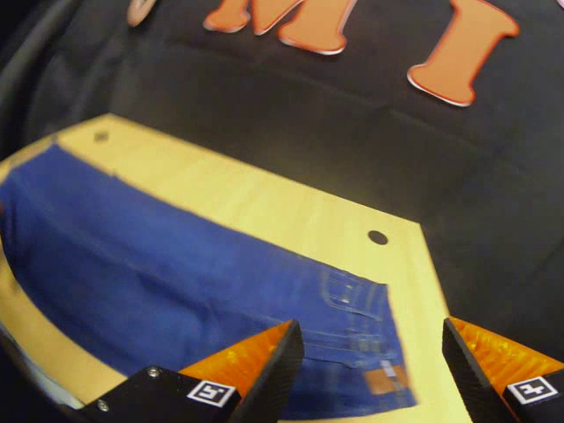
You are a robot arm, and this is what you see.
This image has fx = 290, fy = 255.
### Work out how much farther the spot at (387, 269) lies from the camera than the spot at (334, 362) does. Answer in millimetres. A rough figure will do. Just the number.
203

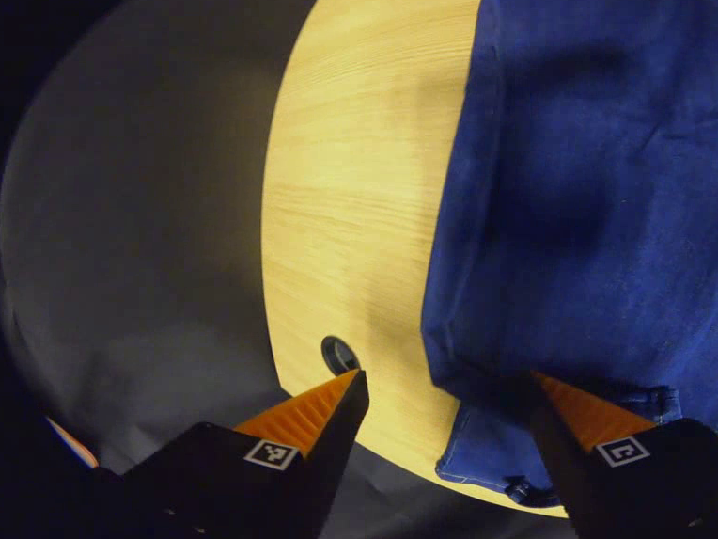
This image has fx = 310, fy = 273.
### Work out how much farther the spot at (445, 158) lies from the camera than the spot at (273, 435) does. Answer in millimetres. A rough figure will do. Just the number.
66

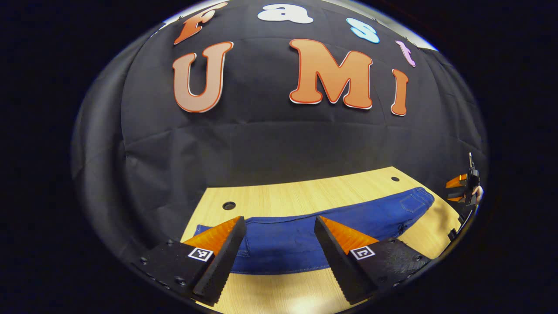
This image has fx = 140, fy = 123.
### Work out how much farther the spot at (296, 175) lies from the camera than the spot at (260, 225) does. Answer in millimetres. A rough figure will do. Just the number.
240

